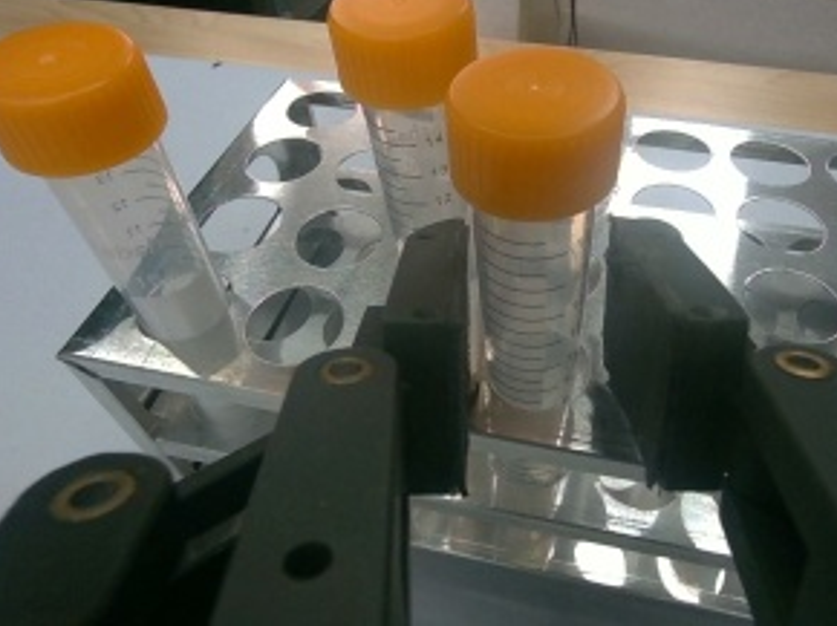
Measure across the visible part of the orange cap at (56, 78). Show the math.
Physical span ≈ 2.1 cm
Edge pixels: (34, 30), (97, 169)
Span in the image = sqrt((97 - 34)^2 + (169 - 30)^2) = 153 px
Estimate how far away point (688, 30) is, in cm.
188.8
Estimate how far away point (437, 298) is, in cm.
7.8
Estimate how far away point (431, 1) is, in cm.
8.8
